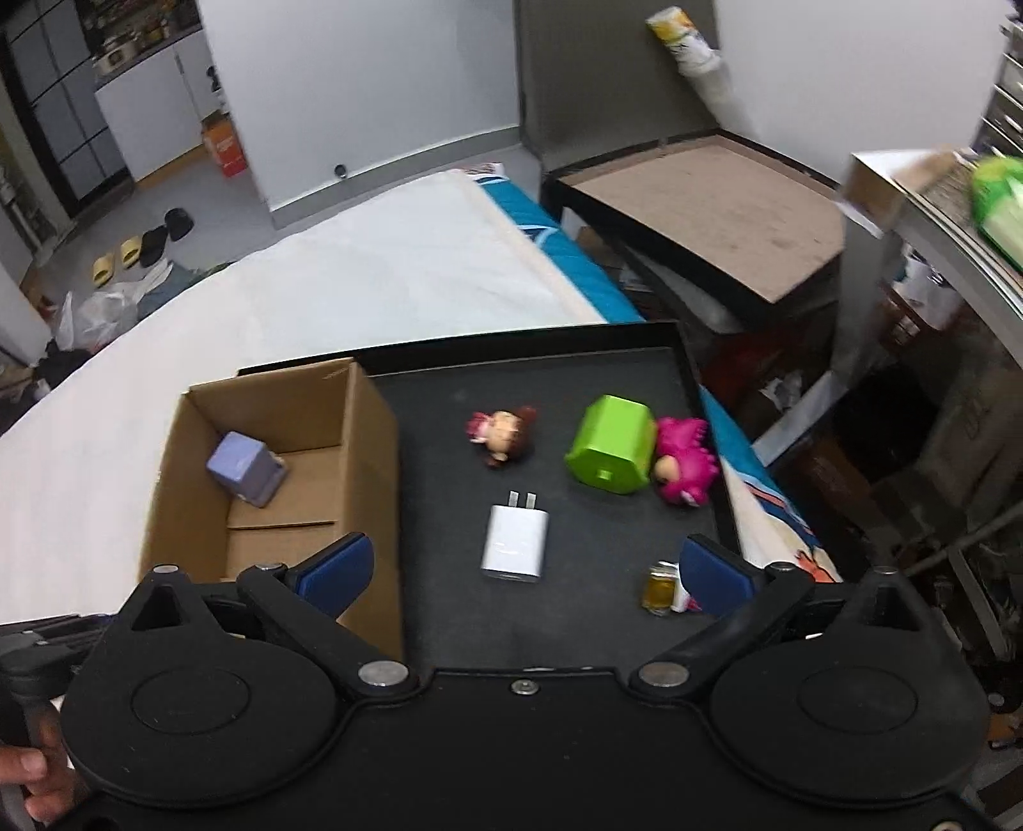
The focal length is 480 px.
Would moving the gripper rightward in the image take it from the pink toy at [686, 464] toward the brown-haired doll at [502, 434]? No.
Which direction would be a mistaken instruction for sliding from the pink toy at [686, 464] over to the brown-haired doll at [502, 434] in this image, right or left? Right.
